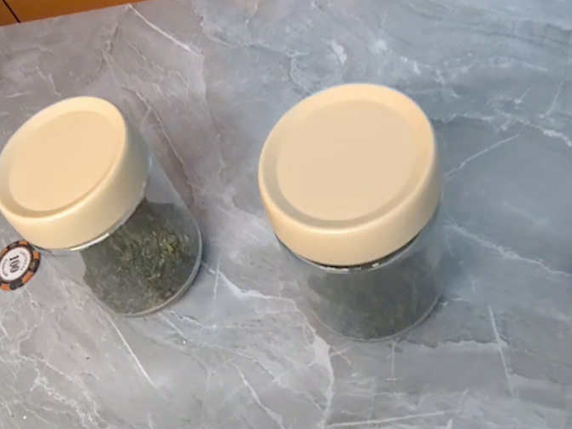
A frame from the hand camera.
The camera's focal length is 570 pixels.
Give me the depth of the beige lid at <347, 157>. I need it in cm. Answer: 25.8
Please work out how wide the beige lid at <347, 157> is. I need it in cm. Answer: 7.7
